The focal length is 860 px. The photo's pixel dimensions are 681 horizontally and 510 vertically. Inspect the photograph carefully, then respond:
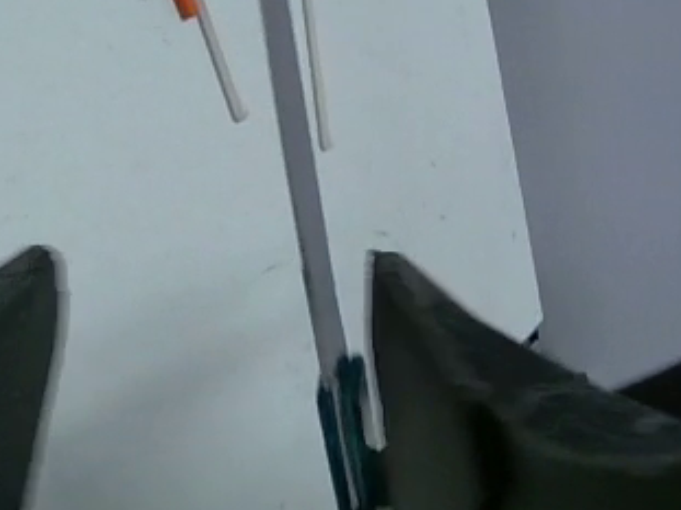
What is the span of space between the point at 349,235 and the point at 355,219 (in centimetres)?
1.1

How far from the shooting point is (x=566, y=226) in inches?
30.59

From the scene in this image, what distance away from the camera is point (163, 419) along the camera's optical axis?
37.4 centimetres

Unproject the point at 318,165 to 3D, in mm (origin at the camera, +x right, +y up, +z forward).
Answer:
(-13, 51, 481)

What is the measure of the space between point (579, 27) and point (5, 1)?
53.7 cm

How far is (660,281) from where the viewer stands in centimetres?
75.2

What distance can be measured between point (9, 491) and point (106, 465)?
0.241 meters

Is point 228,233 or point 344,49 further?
point 344,49

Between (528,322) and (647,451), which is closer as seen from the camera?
(647,451)

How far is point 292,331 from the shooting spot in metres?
0.456

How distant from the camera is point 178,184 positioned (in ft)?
1.262

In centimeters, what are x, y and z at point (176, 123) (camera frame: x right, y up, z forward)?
(-7.5, 6.0, 38.4)

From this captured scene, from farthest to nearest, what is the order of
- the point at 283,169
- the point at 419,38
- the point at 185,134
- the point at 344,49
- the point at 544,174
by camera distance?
the point at 544,174 → the point at 419,38 → the point at 344,49 → the point at 283,169 → the point at 185,134

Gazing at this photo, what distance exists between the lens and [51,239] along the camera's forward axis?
1.061ft

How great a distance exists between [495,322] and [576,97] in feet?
0.690

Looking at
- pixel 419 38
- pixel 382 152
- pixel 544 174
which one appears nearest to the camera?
pixel 382 152

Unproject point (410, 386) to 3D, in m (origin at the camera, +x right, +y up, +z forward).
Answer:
(0.009, -0.016, 0.112)

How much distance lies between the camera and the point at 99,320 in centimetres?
34.4

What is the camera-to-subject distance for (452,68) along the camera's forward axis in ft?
2.080

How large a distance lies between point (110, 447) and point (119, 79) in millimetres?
152

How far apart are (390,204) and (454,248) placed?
0.308 feet

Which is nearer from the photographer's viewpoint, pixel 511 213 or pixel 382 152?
pixel 382 152

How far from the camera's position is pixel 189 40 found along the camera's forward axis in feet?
1.286
